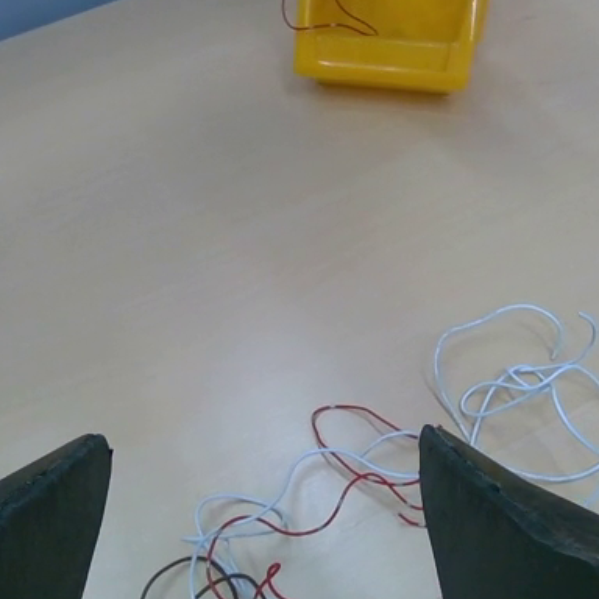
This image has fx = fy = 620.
1. Compute the lateral displacement of the yellow bin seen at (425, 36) from the center of the fingertips. Answer in cm. A rough figure will do. Return JSON. Positive means right.
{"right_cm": 11}
2. Please estimate how far the yellow bin lies ahead of the gripper tips along its pointing axis. Answer in cm. A rough figure will do. Return JSON.
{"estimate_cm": 40}
